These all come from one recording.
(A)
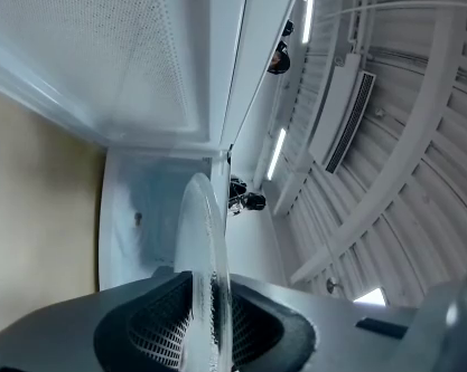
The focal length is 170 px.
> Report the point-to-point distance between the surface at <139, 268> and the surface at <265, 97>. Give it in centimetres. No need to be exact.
428
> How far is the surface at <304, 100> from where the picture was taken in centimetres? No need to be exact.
349
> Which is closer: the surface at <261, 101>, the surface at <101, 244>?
surface at <101, 244>
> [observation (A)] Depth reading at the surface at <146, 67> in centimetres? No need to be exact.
11
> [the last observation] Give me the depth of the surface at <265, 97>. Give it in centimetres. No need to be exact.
382
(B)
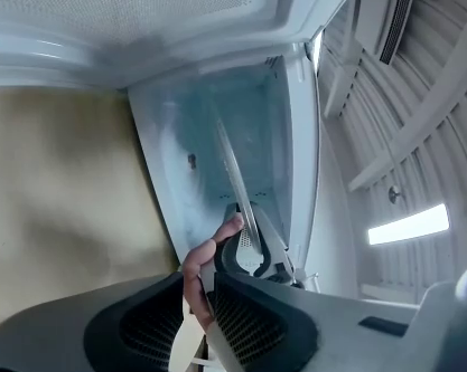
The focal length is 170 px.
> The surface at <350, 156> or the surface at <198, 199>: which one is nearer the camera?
surface at <198, 199>
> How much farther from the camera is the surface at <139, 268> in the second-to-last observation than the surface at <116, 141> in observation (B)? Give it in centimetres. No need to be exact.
18
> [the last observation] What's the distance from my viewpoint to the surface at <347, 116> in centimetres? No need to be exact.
306
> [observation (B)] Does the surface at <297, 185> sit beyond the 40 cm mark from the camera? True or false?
False
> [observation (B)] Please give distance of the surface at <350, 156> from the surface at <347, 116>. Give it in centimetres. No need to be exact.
82
